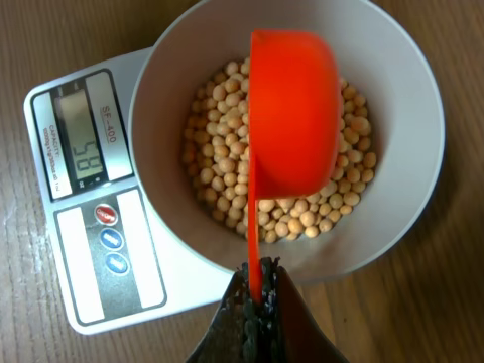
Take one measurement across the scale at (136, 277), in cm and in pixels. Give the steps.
Actual size ~ 15.2 cm
Edge pixels: (80, 70), (156, 317)
Size in the image = sqrt((156 - 80)**2 + (317 - 70)**2) = 258 px
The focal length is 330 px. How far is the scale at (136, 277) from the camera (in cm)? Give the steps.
Distance = focal length * actual size / size in the image = 330 * 15.2 / 258 = 19.4 cm
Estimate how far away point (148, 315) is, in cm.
17.9
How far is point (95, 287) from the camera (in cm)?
18.4
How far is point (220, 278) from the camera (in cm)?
17.8
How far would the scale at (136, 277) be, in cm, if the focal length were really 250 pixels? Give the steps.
Distance = focal length * actual size / size in the image = 250 * 15.2 / 258 = 14.7 cm
